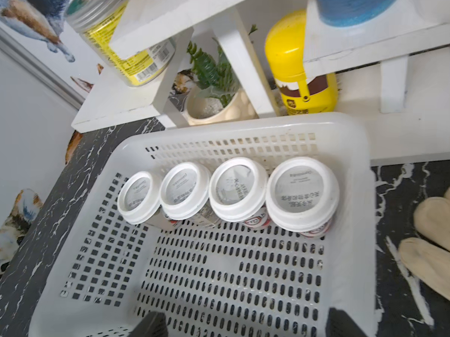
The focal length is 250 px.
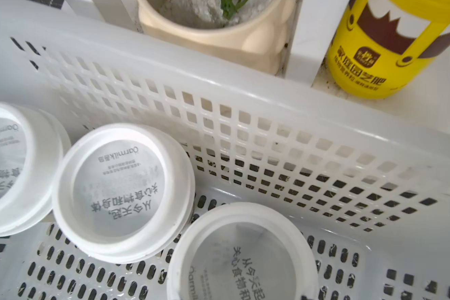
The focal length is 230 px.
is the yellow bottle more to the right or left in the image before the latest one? Right
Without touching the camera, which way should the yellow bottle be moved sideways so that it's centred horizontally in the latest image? Left
